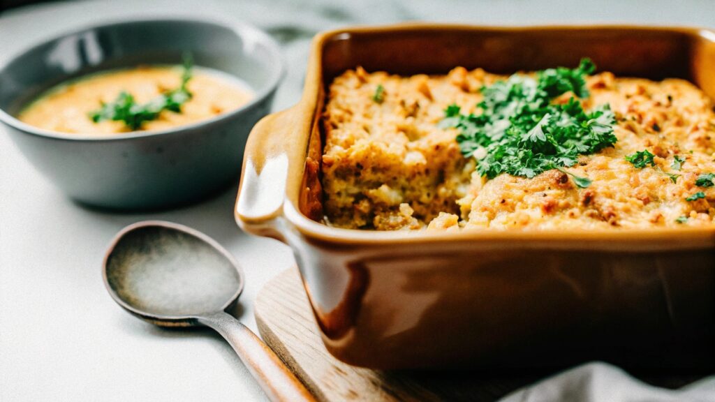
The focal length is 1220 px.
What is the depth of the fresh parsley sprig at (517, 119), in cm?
50.6
